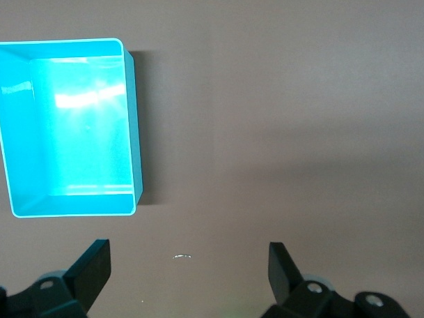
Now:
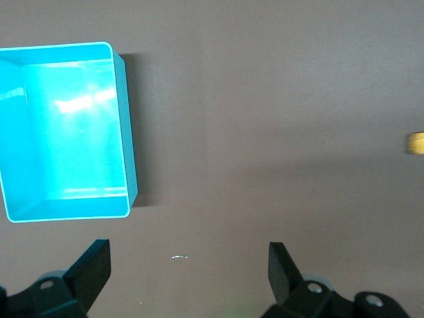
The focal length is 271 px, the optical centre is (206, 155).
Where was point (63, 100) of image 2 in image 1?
[70, 95]
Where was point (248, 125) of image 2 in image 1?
[255, 126]
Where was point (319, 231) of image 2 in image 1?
[323, 234]
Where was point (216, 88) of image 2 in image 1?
[225, 88]
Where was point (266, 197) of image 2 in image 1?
[271, 199]
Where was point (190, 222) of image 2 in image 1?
[194, 221]
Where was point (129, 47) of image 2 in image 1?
[138, 45]
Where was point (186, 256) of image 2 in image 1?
[189, 256]
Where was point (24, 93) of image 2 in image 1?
[31, 87]
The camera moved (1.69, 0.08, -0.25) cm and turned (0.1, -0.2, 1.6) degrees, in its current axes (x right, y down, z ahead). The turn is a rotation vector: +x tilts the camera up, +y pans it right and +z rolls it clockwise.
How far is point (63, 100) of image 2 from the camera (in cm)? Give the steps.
Match in image 1: (70, 95)
Lens distortion: small
Corrected for the turn = (70, 95) rotated by (-0.1, 0.2, -1.6) degrees = (70, 99)
Parallax in x = 70 − 63 = 7 px, too small to triangulate
Estimated depth ≈ 57.6 cm
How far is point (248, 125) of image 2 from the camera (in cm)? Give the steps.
Match in image 1: (255, 126)
Lens distortion: small
Corrected for the turn = (255, 126) rotated by (-0.1, 0.2, -1.6) degrees = (255, 125)
Parallax in x = 255 − 248 = 7 px, too small to triangulate
Estimated depth ≈ 58.6 cm
